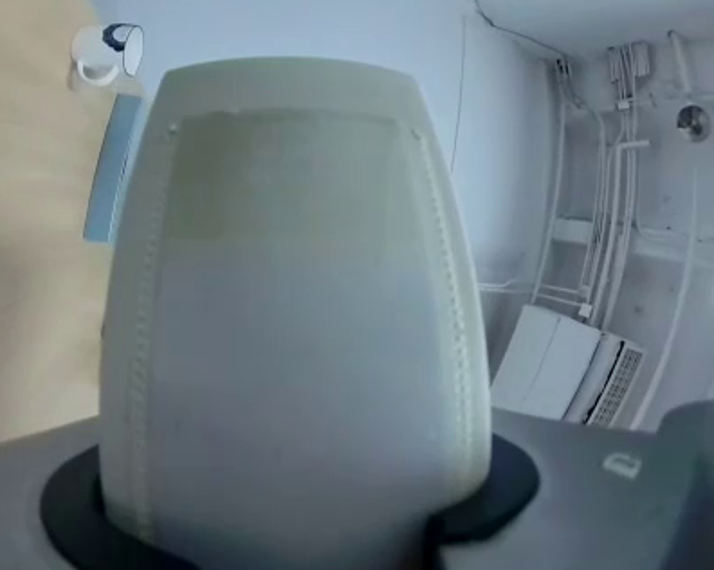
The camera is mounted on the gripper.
Can you tell how far pixel (338, 18) is from the camera?

around 98.1 cm

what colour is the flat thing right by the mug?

it's blue.

The spot @ (114, 170) nearer to the lens than pixel (476, 45)? (Y/N)

Y

Depth ordering question: pixel (255, 44) in front of pixel (485, 262) relative to the camera? (Y/N)

Y

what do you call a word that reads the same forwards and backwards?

it's called a palindrome.

depth check: pixel (529, 186) vs pixel (228, 53), which is farther

pixel (529, 186)

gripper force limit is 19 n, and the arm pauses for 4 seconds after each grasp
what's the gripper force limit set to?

the gripper force limit is 19 n.

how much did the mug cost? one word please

unknown

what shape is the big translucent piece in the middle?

it's like a rounded trapezoid, getting narrower toward its flat-ish top.

